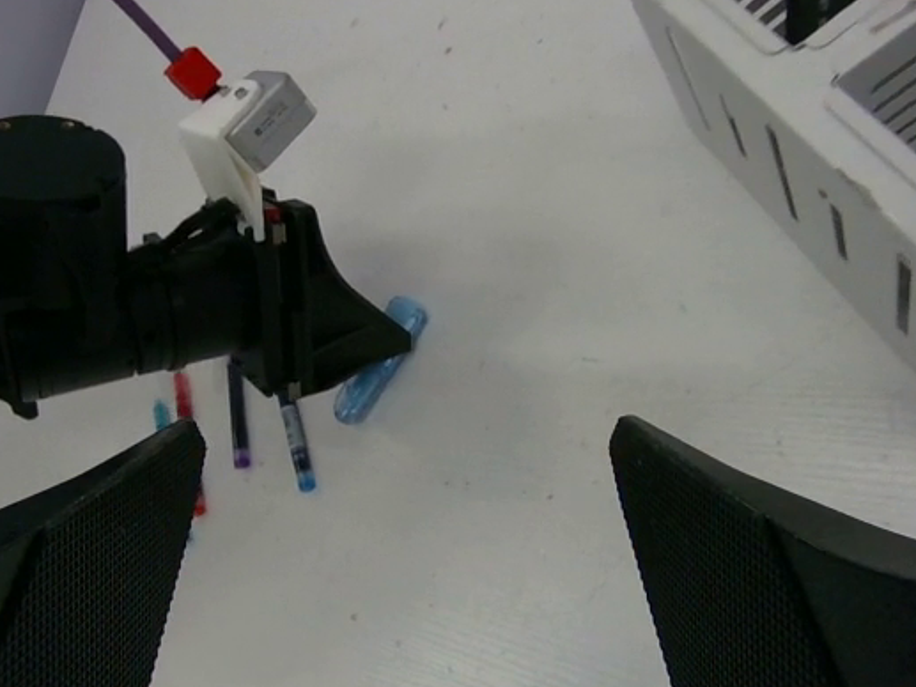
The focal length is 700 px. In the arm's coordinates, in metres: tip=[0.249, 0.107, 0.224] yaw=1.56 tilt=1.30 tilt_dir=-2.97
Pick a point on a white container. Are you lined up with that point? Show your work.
White container: pixel (838, 130)
Going straight down, the gripper lands at: (673, 508)
Offset right in the image ≈ 0.094 m
Offset up in the image ≈ 0.091 m
Image right, in the arm's axes = (cos(yaw), sin(yaw)) = (cos(1.56), sin(1.56)) = (0.011, 1.000)
Image up, in the arm's axes = (-sin(yaw), cos(yaw)) = (-1.000, 0.011)
Move = offset right * image right + offset up * image up = 0.094 * (0.011, 1.000) + 0.091 * (-1.000, 0.011) = (-0.090, 0.095) m
Target = tip + move = (0.249, 0.107) + (-0.090, 0.095) = (0.159, 0.202) m
Length of the move = sqrt((-0.090)^2 + 0.095^2) = 0.131 m
Lined up (within 0.02 m)? 0.131 >= 0.02, so no
